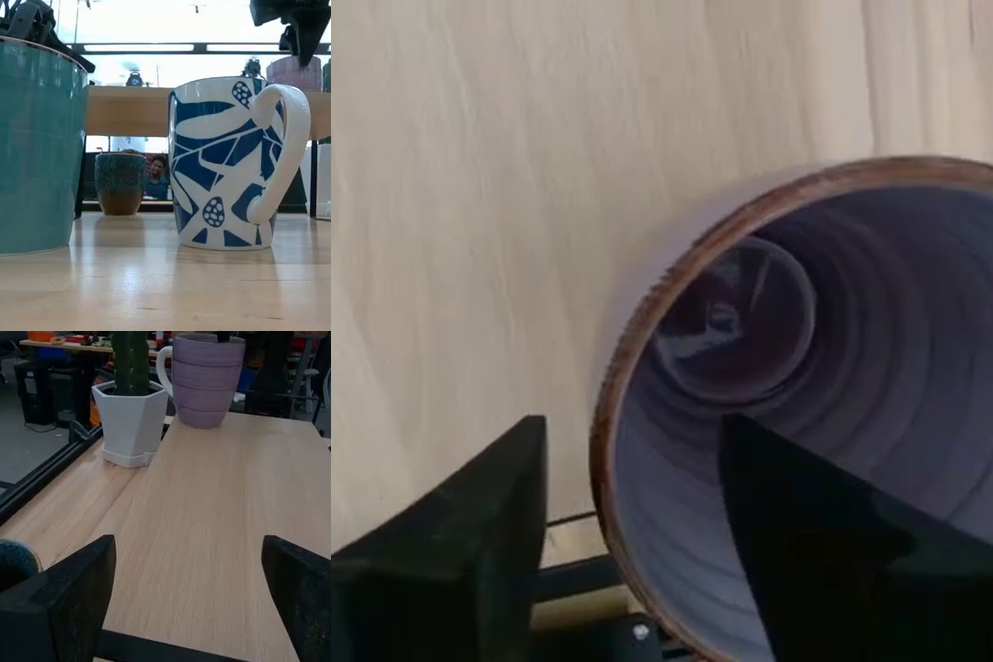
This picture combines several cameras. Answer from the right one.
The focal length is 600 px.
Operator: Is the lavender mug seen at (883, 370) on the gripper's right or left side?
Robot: right
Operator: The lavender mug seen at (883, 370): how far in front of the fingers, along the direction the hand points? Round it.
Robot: 4 cm forward.
